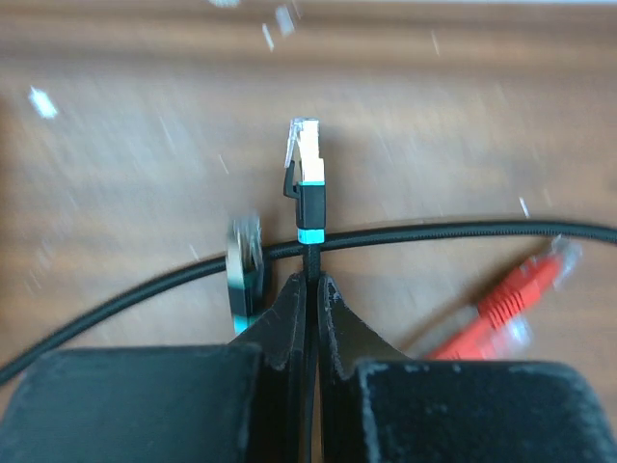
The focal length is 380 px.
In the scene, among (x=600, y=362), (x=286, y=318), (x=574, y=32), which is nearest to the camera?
(x=286, y=318)

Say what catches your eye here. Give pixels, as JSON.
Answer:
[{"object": "thin black cable", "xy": [308, 260]}, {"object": "clear-tipped plug", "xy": [306, 159]}]

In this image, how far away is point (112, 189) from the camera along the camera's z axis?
148 mm

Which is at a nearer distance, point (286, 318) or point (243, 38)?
point (286, 318)

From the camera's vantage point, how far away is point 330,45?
13.9cm

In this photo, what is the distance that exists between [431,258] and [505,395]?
0.123 m

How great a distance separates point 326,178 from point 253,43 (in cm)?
5.6

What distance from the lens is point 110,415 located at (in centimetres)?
3.1

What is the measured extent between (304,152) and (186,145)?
0.164 ft

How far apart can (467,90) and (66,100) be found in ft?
0.498

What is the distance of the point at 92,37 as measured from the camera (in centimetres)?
13.9

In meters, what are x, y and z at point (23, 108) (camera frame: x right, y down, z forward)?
(-0.112, -0.049, 0.143)

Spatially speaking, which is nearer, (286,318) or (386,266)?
(286,318)

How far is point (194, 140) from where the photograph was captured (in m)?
0.145

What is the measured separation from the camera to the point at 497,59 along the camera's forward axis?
139mm

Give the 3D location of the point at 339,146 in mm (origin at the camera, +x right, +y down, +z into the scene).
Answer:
(9, -35, 145)

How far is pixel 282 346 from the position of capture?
82mm

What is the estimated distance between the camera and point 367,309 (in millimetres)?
155
